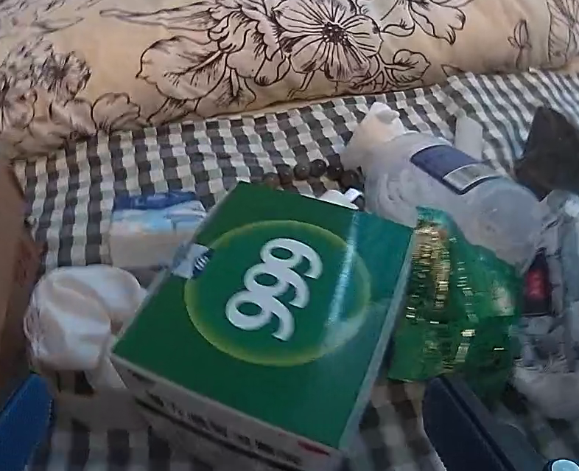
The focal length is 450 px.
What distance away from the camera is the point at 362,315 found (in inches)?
5.46

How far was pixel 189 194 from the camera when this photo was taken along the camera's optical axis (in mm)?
271

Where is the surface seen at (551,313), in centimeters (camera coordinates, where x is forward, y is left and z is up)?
(19.6, -13.1, -3.7)

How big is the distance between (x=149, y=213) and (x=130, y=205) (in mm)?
32

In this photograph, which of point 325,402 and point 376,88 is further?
point 376,88

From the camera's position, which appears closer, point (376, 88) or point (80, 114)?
point (80, 114)

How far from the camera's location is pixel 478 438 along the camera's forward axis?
81mm

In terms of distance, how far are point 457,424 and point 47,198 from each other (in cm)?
30.3

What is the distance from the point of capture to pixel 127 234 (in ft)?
0.689

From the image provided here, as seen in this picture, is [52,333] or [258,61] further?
[258,61]

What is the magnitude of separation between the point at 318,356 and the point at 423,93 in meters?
0.304

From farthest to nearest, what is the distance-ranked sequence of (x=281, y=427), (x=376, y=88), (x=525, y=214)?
(x=376, y=88)
(x=525, y=214)
(x=281, y=427)

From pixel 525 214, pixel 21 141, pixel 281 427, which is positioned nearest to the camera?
pixel 281 427

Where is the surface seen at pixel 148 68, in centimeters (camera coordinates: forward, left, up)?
(31.7, 10.4, 12.7)

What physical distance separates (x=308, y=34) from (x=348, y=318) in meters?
0.274

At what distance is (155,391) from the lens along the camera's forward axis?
5.13 inches

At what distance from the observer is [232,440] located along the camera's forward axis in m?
0.133

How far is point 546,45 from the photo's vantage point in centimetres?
38.2

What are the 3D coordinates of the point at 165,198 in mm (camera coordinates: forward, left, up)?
(257, 72, 22)

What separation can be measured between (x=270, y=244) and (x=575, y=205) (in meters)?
0.178

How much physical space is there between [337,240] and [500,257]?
0.090 meters

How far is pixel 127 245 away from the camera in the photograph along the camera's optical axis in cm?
20.9

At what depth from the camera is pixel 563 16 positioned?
1.223 ft
